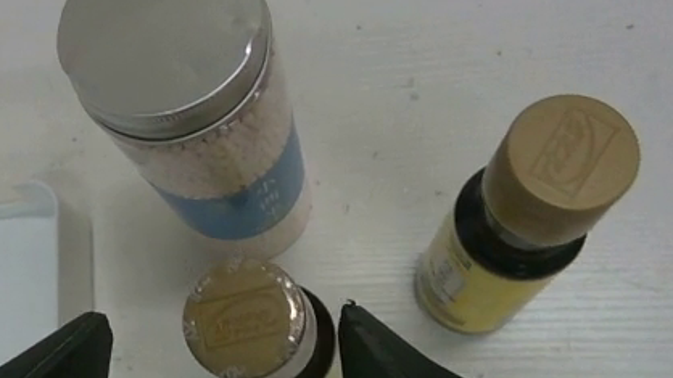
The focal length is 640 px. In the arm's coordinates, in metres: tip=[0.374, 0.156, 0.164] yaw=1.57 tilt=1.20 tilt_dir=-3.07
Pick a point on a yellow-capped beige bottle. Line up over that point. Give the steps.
Yellow-capped beige bottle: pixel (258, 330)
Where the gripper would land: (223, 325)
Gap right in the image ≈ 0.010 m
Gap up in the image ≈ -0.003 m
Image right, in the arm's axes = (cos(yaw), sin(yaw)) = (cos(1.57), sin(1.57)) = (0.001, 1.000)
Image up, in the arm's axes = (-sin(yaw), cos(yaw)) = (-1.000, 0.001)
Move = gap right * image right + gap up * image up = 0.010 * (0.001, 1.000) + (-0.003) * (-1.000, 0.001) = (0.003, 0.010) m
New position = tip + move = (0.374, 0.156) + (0.003, 0.010) = (0.377, 0.166) m
Length of the move = sqrt(0.003^2 + 0.010^2) = 0.010 m
Lined up before moving (within 0.02 m)? 0.010 < 0.02, so yes
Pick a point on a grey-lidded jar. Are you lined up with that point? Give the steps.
Grey-lidded jar: pixel (168, 60)
Where the gripper would land: (223, 325)
Gap right in the image ≈ -0.012 m
Gap up in the image ≈ 0.068 m
Image right, in the arm's axes = (cos(yaw), sin(yaw)) = (cos(1.57), sin(1.57)) = (0.001, 1.000)
Image up, in the arm's axes = (-sin(yaw), cos(yaw)) = (-1.000, 0.001)
Move = gap right * image right + gap up * image up = -0.012 * (0.001, 1.000) + 0.068 * (-1.000, 0.001) = (-0.068, -0.012) m
New position = tip + move = (0.374, 0.156) + (-0.068, -0.012) = (0.306, 0.144) m
Length of the move = sqrt((-0.068)^2 + (-0.012)^2) = 0.069 m
Lined up (within 0.02 m)? 0.069 >= 0.02, so no
